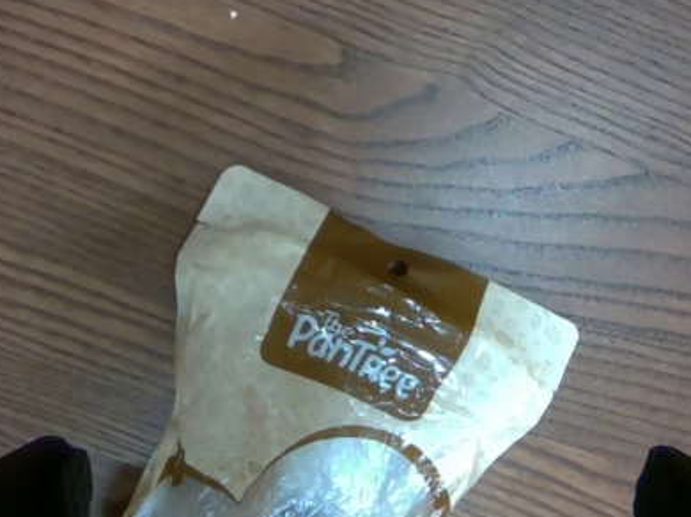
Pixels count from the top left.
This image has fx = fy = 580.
Distance between end-effector fingertips and the PanTree pouch?
=> 122 mm
